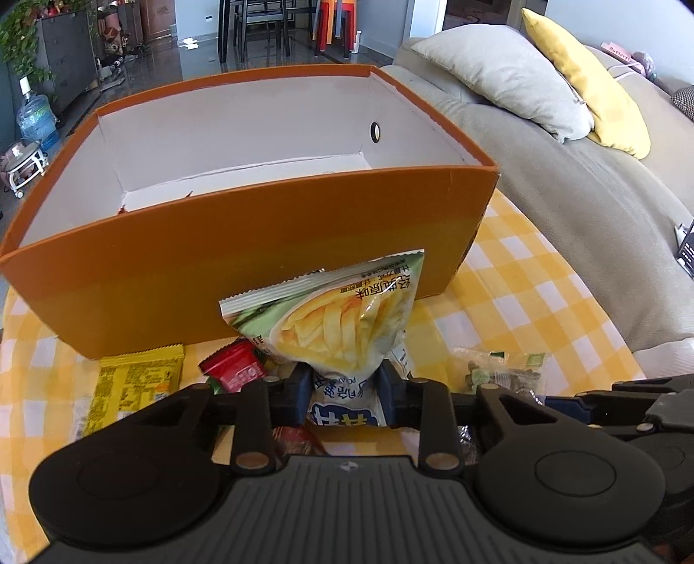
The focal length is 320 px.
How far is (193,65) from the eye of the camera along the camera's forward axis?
83.19 inches

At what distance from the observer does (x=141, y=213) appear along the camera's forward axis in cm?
11.5

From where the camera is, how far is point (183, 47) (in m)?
2.756

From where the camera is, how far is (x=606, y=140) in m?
0.523

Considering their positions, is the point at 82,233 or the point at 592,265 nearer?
the point at 82,233

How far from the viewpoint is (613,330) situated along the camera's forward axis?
0.781 feet

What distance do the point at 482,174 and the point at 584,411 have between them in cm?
14.4

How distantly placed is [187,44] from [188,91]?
4386mm

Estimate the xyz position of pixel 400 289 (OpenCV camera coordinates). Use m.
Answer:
(0.022, 0.000, 0.136)

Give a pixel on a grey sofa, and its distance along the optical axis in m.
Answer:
(564,182), 0.421 m

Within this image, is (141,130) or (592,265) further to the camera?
(592,265)

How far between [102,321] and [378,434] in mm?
182

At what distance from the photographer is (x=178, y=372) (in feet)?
0.601

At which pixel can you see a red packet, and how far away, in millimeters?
[234, 369], 162 millimeters

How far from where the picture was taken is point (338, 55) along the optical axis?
2179mm

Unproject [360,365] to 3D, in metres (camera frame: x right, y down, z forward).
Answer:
(0.005, 0.030, 0.130)

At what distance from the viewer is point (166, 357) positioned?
0.186 metres

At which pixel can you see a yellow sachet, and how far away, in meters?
(135, 382), 0.163 meters

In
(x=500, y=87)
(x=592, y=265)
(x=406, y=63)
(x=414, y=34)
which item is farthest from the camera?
(x=414, y=34)

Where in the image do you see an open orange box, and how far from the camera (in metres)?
(243, 265), 0.159 metres

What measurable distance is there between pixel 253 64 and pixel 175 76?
67.5 centimetres
